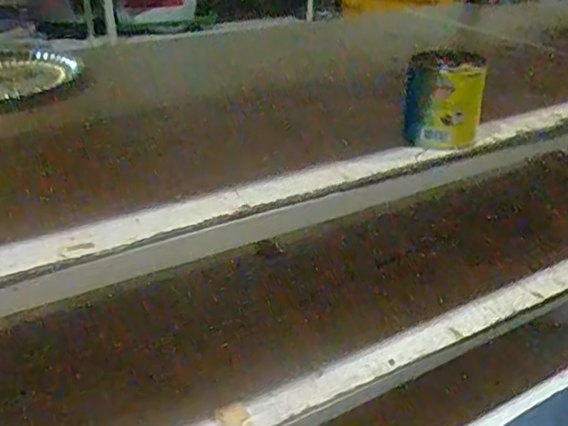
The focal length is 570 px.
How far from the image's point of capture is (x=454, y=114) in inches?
21.50

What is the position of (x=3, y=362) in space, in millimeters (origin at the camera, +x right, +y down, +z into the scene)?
(-195, 104, 397)

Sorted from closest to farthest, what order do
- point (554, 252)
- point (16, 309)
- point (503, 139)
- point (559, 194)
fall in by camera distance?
point (16, 309), point (503, 139), point (559, 194), point (554, 252)

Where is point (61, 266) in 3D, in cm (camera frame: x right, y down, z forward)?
(-15.1, 3.6, 38.7)

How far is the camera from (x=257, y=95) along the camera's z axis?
1.010 metres

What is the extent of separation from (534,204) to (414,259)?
19.7cm

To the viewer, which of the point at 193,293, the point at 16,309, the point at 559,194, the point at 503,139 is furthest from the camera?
the point at 559,194

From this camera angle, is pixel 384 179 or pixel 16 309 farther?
pixel 384 179

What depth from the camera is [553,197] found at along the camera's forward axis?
72.1cm

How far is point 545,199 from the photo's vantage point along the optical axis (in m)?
0.708

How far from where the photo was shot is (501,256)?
0.739 meters

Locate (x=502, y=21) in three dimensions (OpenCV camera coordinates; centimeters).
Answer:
(43.4, -38.0, 113.4)

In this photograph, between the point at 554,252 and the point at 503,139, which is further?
the point at 554,252

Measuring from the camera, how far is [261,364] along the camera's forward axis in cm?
56.1

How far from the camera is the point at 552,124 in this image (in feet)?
2.083

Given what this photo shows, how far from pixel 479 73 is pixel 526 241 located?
1.005 ft

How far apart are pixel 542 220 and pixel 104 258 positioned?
22.71 inches

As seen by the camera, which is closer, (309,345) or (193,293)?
(193,293)

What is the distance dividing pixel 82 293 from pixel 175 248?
0.072m

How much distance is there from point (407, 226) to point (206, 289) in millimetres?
218

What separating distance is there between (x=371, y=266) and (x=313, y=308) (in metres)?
0.073

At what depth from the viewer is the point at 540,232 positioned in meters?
0.760

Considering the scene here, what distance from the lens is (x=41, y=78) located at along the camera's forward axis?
24.9cm
